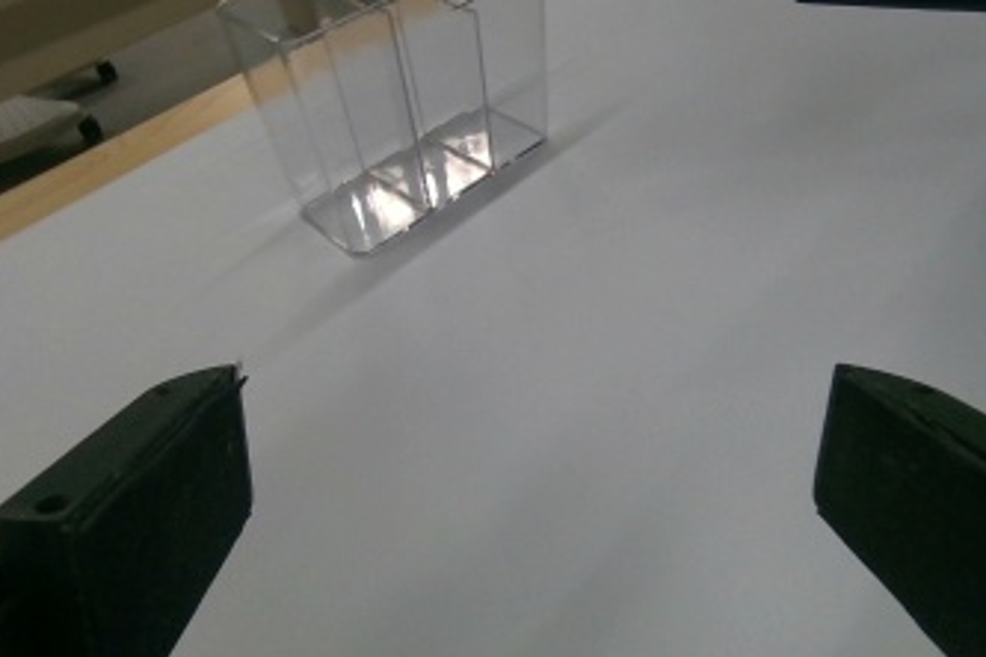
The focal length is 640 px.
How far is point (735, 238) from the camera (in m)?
0.273
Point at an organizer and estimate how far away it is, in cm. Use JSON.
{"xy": [398, 87], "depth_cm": 25.6}
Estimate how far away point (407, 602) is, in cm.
19.1
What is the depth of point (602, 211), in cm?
29.5
